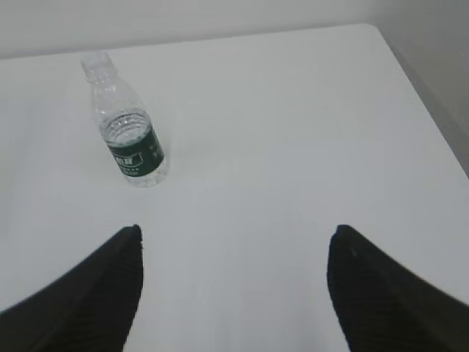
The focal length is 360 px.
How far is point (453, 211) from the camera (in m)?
0.408
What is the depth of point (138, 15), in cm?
69.1
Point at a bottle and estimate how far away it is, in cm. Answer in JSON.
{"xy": [122, 120], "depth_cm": 39.2}
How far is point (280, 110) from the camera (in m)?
0.551
